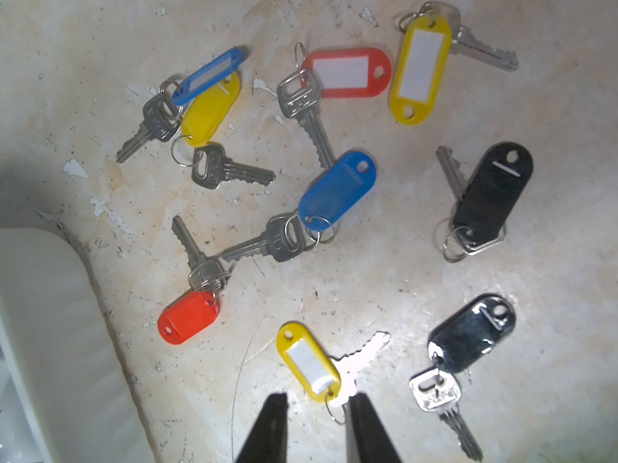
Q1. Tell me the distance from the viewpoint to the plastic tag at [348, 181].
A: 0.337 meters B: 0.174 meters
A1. B

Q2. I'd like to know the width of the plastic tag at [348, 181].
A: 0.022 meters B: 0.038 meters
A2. A

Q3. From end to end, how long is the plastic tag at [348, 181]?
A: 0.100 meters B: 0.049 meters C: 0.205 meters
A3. B

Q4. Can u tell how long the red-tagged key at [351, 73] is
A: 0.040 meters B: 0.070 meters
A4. A

